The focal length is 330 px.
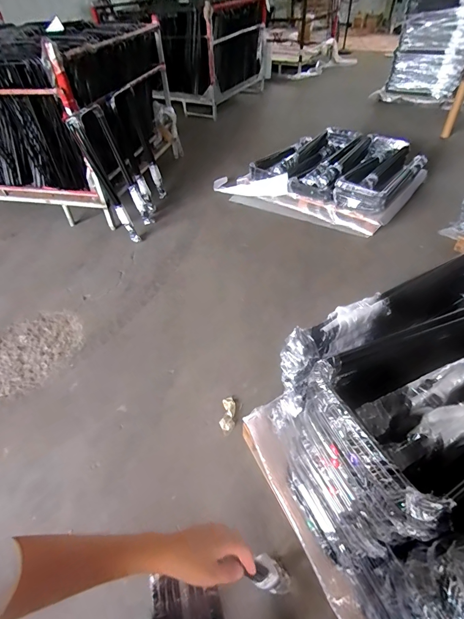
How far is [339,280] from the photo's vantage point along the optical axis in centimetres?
221.9

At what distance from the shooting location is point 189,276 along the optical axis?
7.352ft

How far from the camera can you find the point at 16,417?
4.992 feet

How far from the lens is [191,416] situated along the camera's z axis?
1.518 metres

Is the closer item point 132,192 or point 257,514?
point 257,514

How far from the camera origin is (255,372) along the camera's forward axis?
1.646m

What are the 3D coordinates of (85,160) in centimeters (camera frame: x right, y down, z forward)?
(-99.4, -101.1, 224.7)

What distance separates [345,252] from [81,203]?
6.514 feet

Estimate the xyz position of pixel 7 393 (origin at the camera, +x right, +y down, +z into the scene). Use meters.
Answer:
(-1.104, 0.415, 1.631)

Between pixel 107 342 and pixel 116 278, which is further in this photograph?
pixel 116 278

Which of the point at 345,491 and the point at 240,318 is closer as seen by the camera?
the point at 345,491

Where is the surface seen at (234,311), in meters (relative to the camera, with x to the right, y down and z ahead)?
(0.016, 0.014, 1.940)

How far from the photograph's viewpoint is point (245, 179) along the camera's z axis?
2.779 m

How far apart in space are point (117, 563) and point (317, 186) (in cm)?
261.0

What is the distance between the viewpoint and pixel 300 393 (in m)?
1.024

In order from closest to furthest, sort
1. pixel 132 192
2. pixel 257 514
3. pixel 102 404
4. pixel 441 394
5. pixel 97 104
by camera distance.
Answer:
pixel 441 394
pixel 257 514
pixel 102 404
pixel 97 104
pixel 132 192

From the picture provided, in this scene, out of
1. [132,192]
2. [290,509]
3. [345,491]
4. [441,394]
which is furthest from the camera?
[132,192]

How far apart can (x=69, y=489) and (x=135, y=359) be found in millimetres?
635

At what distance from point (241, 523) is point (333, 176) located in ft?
7.590

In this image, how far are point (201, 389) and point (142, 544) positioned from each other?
1.230 meters

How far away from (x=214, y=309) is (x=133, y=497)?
1.040 m

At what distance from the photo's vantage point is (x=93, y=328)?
1.919 metres

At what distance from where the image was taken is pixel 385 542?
73.7 centimetres
